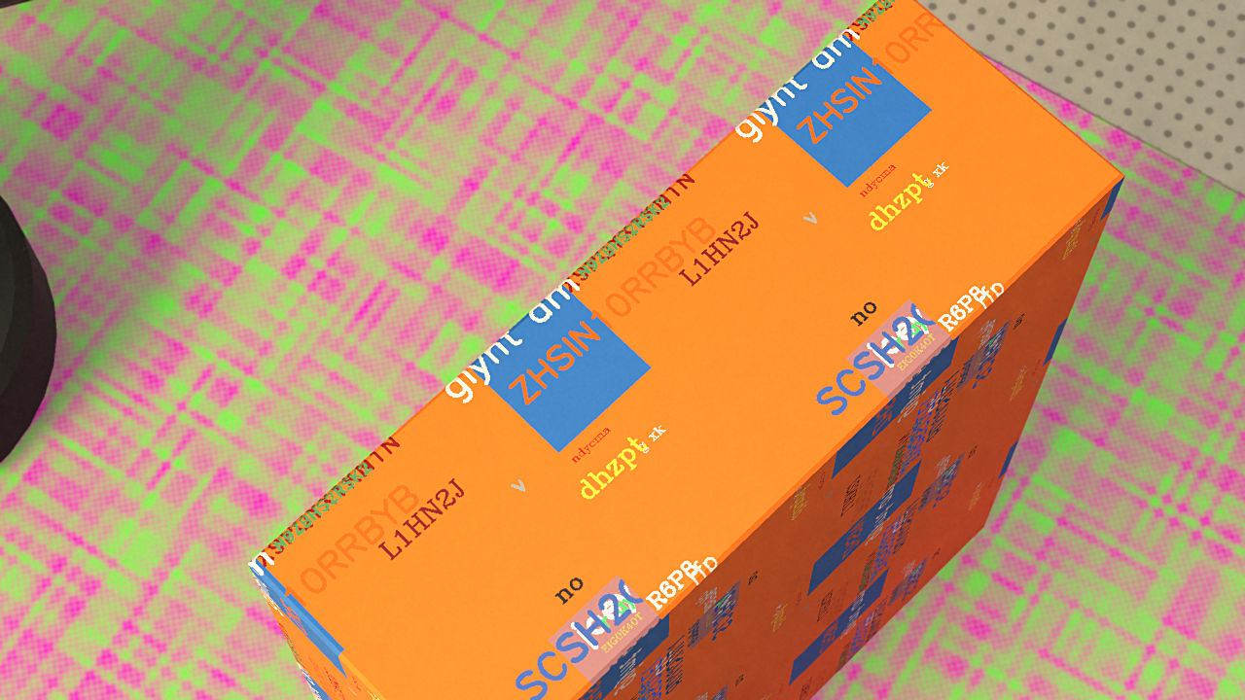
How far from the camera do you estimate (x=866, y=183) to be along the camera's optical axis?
17.81 inches

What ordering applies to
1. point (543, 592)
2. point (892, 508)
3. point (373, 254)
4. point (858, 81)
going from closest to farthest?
point (543, 592) < point (858, 81) < point (892, 508) < point (373, 254)

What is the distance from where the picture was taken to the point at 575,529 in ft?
1.402

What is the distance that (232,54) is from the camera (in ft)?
2.303

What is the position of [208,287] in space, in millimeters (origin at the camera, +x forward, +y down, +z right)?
(674, -17, -114)

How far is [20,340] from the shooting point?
24.95 inches

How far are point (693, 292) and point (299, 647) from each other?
0.332 ft

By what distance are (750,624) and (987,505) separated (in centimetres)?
14.9

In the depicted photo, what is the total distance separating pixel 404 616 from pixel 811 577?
0.112 m

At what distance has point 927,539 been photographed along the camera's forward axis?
1.920 feet

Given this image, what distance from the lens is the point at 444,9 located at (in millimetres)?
707

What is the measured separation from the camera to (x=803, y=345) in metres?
0.440

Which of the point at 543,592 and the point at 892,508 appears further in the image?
the point at 892,508

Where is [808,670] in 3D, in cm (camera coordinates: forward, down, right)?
(59.0, 7.7, 4.5)

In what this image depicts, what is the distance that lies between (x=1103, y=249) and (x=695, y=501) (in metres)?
0.280

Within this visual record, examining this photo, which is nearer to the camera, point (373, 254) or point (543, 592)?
point (543, 592)

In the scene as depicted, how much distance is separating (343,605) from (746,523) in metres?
0.071

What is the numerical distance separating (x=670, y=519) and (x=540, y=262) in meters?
0.256

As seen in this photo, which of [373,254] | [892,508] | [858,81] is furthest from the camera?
[373,254]

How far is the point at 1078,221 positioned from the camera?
1.478 feet

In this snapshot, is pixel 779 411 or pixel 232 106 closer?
pixel 779 411

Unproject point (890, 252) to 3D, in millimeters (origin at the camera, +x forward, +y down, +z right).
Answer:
(447, -18, 49)

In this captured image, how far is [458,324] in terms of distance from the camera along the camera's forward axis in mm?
669
